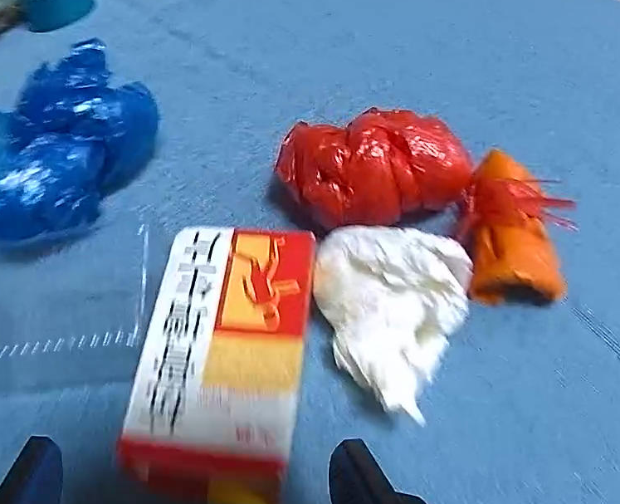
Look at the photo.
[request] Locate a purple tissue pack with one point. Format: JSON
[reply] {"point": null}
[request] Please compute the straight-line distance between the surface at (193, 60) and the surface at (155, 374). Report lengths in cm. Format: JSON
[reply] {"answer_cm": 24.9}
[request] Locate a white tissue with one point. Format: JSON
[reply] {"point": [391, 305]}
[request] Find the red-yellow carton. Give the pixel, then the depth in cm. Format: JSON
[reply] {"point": [221, 355], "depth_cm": 14.1}
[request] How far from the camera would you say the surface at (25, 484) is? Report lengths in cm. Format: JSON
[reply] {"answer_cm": 7.5}
